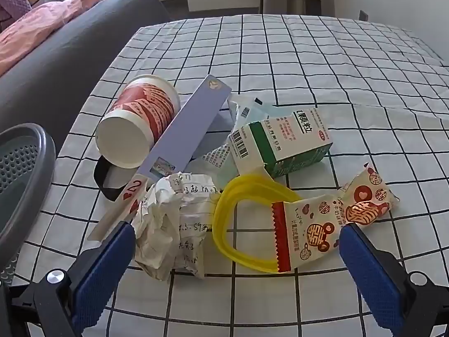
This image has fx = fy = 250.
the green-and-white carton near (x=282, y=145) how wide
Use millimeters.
~48 mm

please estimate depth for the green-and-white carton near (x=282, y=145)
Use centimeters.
~20.2 cm

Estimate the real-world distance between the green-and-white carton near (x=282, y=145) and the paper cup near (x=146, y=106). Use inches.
~4.8 in

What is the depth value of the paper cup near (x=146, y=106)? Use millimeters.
~210 mm

